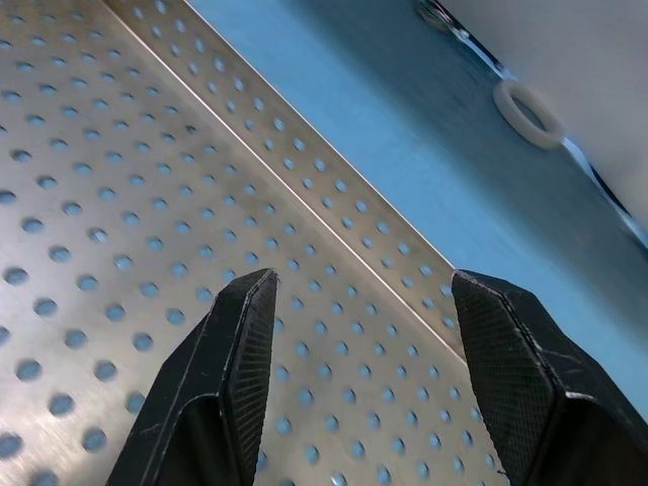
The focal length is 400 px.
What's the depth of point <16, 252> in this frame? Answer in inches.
around 5.1 inches

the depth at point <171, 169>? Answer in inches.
around 6.9 inches

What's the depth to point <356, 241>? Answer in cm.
around 20.1 centimeters

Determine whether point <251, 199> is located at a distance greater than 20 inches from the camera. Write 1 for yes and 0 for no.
0

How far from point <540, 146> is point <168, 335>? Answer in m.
around 0.388 meters

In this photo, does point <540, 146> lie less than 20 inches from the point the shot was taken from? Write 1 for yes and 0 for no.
1

